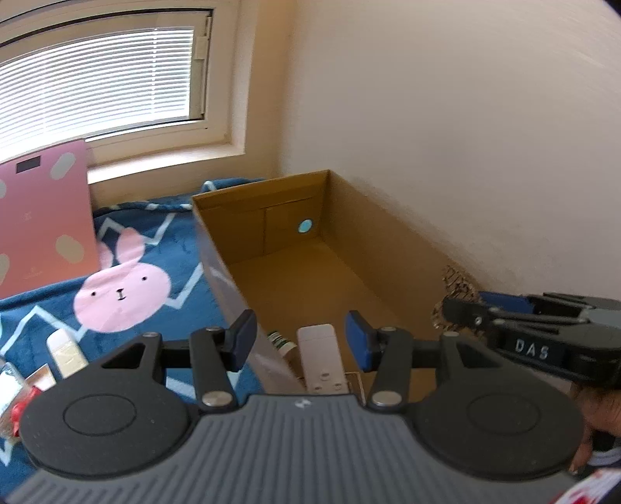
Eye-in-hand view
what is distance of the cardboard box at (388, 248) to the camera 37.1 cm.
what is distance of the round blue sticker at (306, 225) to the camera 46.8 cm.
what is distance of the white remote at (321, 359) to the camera 27.2 cm.
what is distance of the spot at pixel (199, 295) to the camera 37.8 cm.
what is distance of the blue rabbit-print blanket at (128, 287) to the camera 36.5 cm.
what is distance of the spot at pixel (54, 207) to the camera 35.3 cm.
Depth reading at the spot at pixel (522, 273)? 26.4 cm.
